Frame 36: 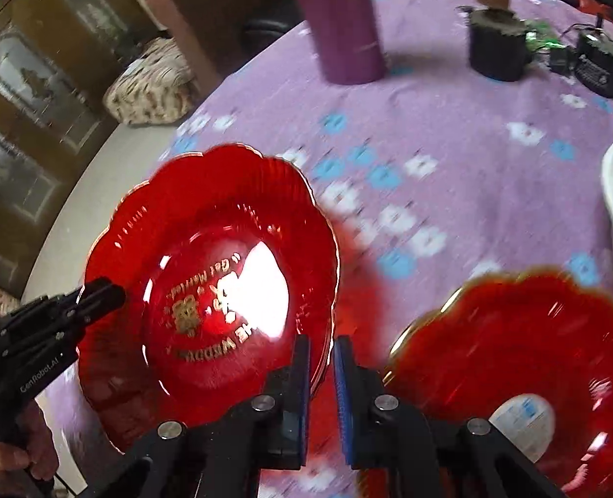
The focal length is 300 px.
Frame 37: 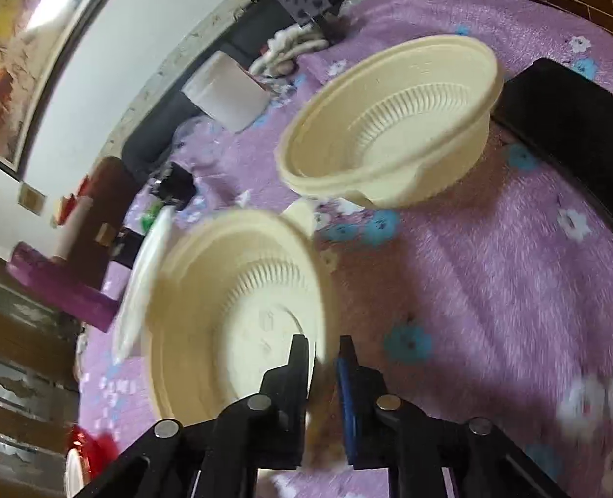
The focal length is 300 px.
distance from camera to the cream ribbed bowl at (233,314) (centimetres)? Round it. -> Roughly 20 centimetres
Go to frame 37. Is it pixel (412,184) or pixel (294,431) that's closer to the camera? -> Pixel (294,431)
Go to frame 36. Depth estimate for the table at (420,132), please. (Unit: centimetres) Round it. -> Roughly 20 centimetres
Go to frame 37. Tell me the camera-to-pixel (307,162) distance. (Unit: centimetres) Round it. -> Roughly 20 centimetres
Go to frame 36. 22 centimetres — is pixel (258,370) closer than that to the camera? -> Yes
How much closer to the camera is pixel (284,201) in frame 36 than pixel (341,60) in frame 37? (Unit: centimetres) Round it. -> 14 centimetres
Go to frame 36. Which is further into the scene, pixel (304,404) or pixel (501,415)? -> Pixel (501,415)
